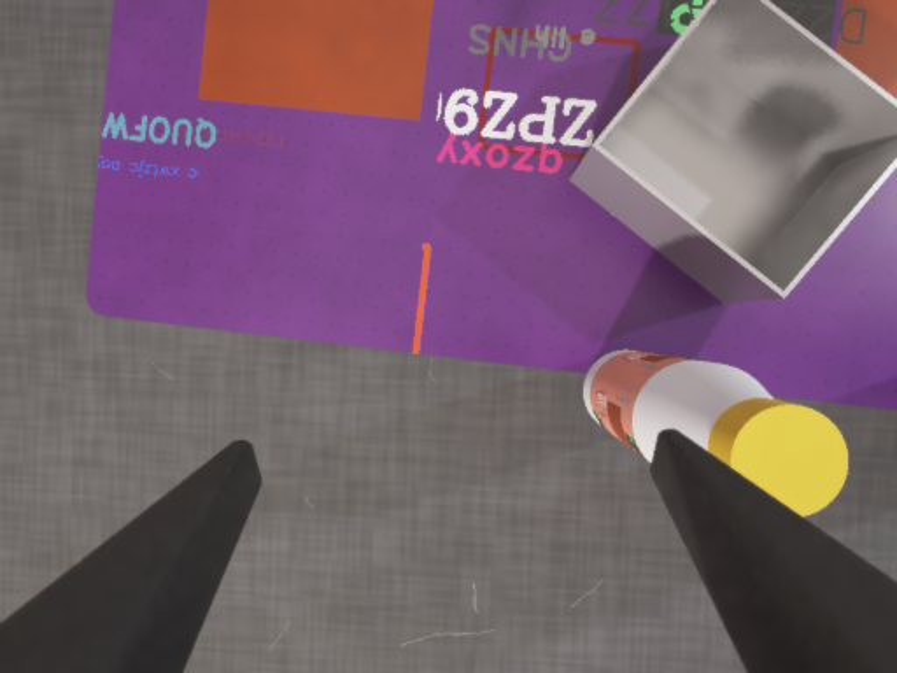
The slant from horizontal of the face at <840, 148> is 90°.
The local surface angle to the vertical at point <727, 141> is 90°.
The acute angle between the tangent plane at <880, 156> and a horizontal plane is 89°.
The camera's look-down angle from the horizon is 87°.
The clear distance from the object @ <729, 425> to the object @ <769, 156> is 5 cm.
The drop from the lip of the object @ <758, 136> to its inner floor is 5 cm.
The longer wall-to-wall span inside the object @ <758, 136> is 10 cm.
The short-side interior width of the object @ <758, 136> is 9 cm.
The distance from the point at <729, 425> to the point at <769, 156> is 20 cm.
